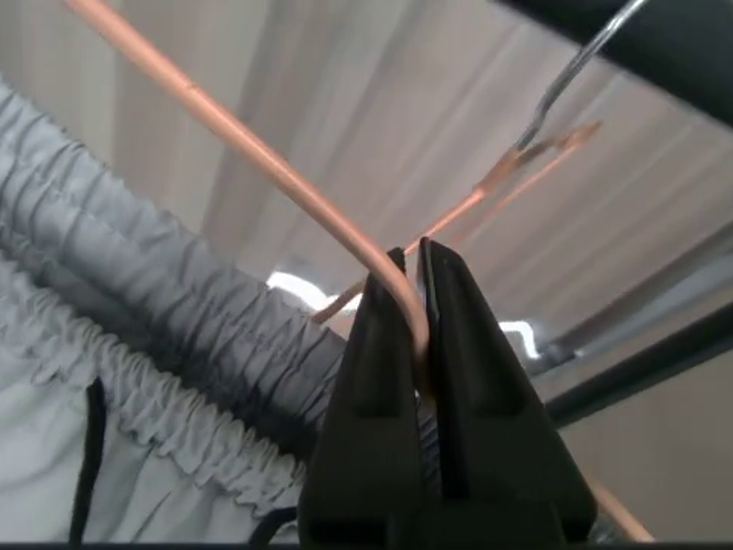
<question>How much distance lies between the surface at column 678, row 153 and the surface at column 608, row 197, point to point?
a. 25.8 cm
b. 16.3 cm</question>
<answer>b. 16.3 cm</answer>
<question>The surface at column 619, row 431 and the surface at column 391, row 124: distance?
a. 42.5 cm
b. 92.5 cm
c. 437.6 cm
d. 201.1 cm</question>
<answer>b. 92.5 cm</answer>
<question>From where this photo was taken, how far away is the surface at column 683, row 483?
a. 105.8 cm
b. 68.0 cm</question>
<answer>a. 105.8 cm</answer>
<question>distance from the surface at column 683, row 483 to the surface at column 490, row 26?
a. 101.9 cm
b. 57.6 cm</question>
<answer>a. 101.9 cm</answer>
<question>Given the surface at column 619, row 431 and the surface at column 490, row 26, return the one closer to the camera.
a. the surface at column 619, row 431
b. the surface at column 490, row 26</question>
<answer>b. the surface at column 490, row 26</answer>
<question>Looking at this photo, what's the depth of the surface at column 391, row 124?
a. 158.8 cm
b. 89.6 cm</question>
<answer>b. 89.6 cm</answer>
